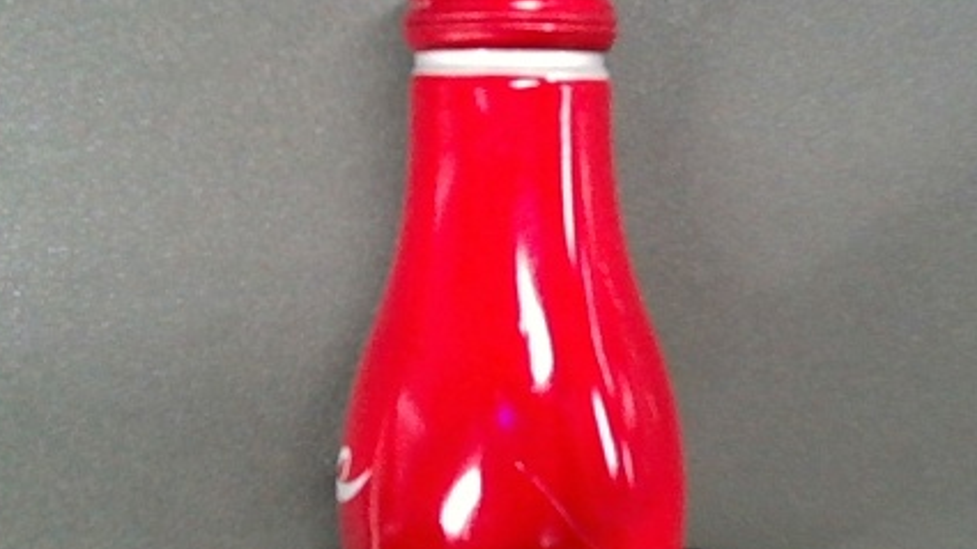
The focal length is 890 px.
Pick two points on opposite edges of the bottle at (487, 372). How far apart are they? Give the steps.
Real span ~ 4.1 cm
Endpoints: (359, 372), (665, 372)
Span in the image = 665 - 359 = 306 px
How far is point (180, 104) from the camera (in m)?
0.137
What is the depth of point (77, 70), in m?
0.134
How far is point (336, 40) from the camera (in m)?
0.138
